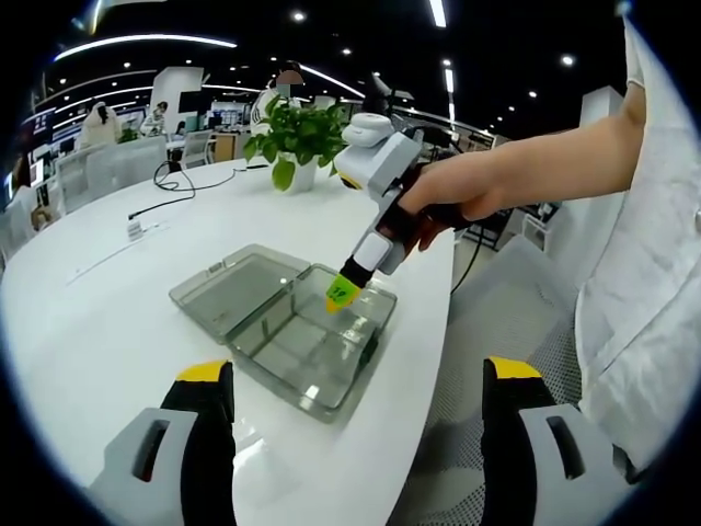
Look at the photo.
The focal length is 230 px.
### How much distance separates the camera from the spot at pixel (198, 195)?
22.3 inches.

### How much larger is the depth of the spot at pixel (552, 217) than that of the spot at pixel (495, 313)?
62.4 inches.

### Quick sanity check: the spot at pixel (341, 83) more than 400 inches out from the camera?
No.

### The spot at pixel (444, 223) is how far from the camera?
9.1 inches.

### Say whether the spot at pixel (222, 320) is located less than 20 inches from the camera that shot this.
Yes.

